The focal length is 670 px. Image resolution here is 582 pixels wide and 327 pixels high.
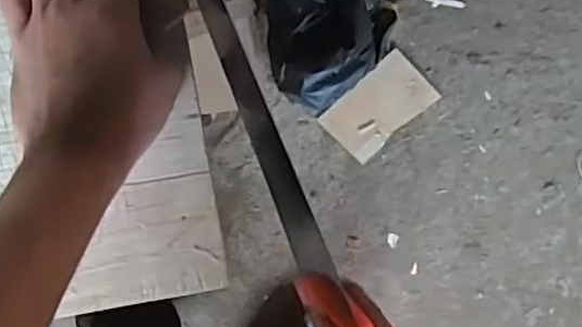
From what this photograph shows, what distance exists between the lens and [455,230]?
1177 millimetres

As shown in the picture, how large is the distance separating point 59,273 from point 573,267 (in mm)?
1067

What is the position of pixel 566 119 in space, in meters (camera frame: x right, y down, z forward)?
(0.464, -0.076, 1.155)

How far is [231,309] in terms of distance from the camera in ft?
3.865

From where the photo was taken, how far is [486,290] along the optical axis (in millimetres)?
1186

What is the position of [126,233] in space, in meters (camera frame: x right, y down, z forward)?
(-0.093, 0.039, 0.376)

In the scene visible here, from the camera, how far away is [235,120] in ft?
3.700

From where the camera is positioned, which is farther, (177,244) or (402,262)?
(402,262)

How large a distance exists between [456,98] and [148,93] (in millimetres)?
888

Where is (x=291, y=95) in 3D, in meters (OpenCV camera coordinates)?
(0.000, -0.116, 1.129)

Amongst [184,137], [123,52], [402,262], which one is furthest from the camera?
[402,262]

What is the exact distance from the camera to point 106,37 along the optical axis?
317mm

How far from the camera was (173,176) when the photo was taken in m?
0.371

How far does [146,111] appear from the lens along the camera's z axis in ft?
1.104

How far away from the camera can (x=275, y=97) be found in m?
1.134

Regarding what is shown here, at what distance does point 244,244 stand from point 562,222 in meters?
0.543

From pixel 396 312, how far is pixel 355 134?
0.312m

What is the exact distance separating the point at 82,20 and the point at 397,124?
877 millimetres

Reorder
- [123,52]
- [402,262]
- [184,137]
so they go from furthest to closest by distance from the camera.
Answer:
[402,262] > [184,137] > [123,52]

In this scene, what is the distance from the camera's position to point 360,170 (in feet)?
3.795

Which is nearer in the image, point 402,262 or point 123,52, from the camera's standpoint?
point 123,52

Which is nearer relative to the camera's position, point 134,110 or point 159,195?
point 134,110

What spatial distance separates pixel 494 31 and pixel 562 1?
0.401 ft
